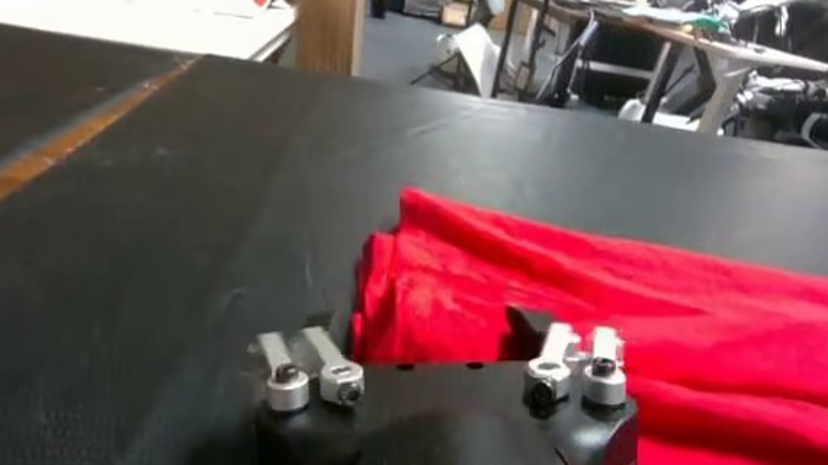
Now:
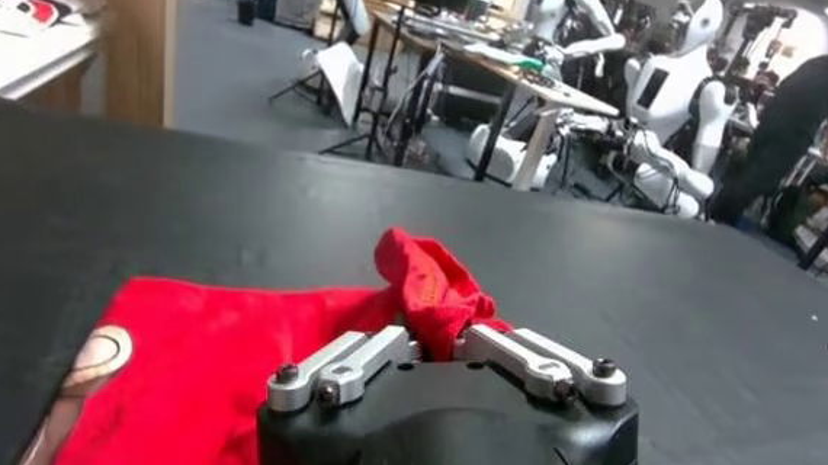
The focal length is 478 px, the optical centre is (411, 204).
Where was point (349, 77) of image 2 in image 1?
[485, 59]
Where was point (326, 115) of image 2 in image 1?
hidden
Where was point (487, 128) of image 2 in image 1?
[639, 103]
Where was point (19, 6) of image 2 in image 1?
out of view
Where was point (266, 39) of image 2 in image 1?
[398, 30]
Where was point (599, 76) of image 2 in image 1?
[780, 35]
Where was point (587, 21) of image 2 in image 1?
out of view
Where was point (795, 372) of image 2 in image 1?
out of view
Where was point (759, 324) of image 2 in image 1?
out of view
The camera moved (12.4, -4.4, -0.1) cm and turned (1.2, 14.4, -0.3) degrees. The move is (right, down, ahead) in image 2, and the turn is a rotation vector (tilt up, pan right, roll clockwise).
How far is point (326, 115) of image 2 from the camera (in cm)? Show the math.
Same point in image 1: hidden, so can't triangulate
Depth by eye ≈ 330.2 cm
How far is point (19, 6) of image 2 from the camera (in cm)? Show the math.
Same point in image 1: out of view, so can't triangulate
Depth by eye ≈ 74.3 cm
